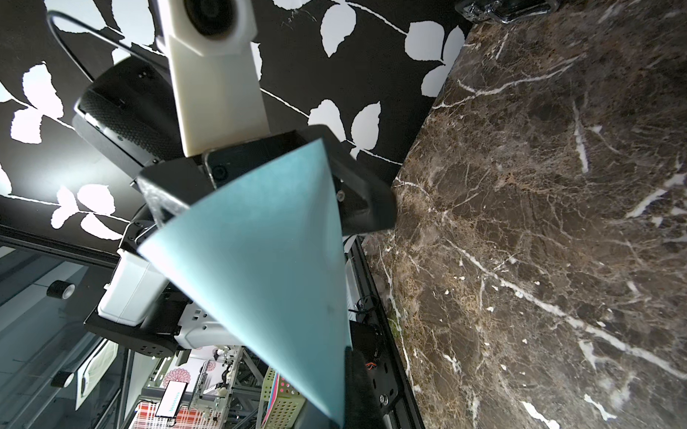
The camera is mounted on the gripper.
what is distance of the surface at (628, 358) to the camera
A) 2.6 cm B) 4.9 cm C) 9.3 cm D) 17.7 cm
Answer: D)
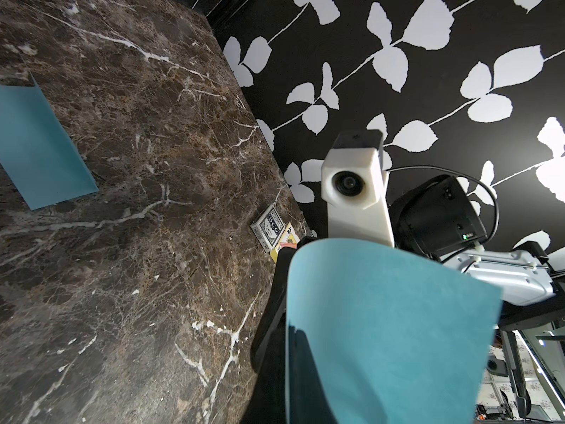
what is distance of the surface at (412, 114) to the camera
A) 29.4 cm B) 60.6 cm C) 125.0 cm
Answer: B)
